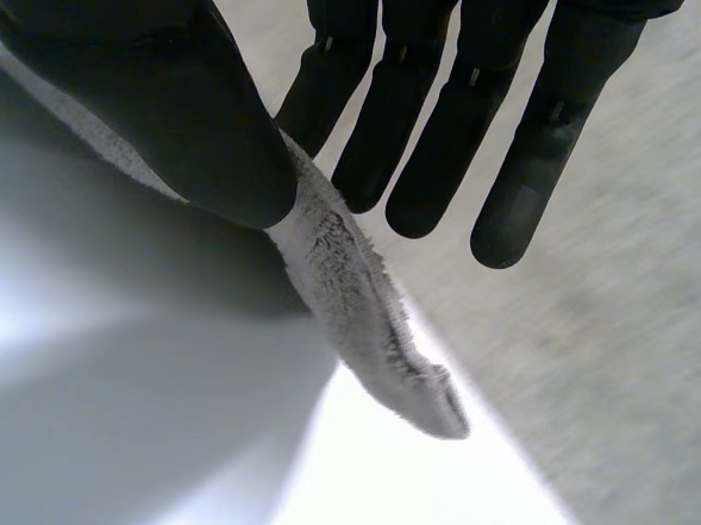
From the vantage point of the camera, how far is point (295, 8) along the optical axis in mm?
634

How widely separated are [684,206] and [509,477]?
33.9 cm

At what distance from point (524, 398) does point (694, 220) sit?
0.27 meters

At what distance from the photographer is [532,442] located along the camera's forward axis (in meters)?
0.57

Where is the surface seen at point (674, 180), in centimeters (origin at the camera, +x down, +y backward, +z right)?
(-8.6, -48.3, 33.9)

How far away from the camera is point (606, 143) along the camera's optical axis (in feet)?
1.65

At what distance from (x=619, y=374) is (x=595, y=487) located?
0.457 ft

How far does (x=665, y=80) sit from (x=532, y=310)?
0.28m

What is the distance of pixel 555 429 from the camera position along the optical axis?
0.56 m

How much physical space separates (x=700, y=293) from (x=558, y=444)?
23.0 centimetres

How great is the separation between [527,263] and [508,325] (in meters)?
0.08

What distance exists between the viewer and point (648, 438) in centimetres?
51.8

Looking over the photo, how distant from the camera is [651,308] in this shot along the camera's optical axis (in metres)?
0.50

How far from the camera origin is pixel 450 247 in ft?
1.89

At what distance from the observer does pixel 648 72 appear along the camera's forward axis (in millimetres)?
481

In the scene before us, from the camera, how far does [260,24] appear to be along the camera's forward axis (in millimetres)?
646

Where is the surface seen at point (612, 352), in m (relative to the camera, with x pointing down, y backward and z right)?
(0.101, -0.523, 0.293)

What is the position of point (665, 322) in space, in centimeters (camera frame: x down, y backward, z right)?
(6.4, -50.0, 33.9)
